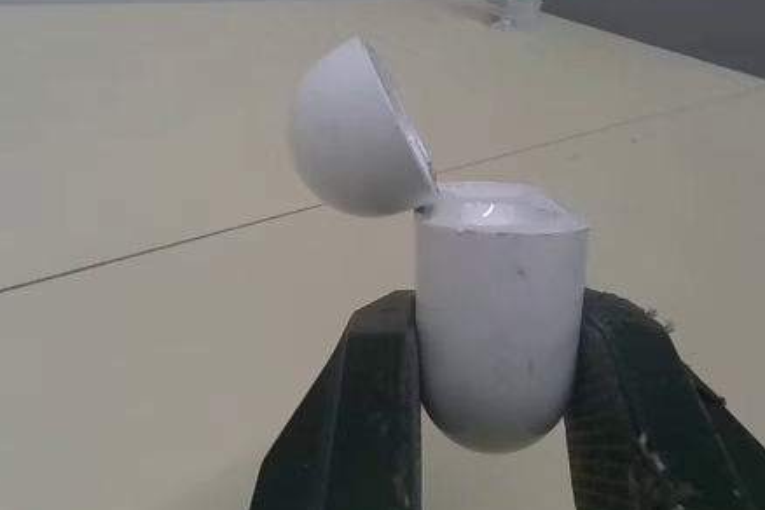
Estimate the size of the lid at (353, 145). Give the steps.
Actual size ≈ 1.9 cm
Edge pixels: (310, 67), (391, 214)
Size in the image = sqrt((391 - 310)^2 + (214 - 67)^2) = 168 px
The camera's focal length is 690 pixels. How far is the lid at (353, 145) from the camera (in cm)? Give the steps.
Depth = focal length * actual size / size in the image = 690 * 1.9 / 168 = 7.8 cm
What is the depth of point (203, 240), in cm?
27.6
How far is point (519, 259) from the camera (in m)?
0.07
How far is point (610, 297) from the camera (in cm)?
8.5
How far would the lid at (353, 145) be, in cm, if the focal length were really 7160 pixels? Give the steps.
Depth = focal length * actual size / size in the image = 7160 * 1.9 / 168 = 81.0 cm
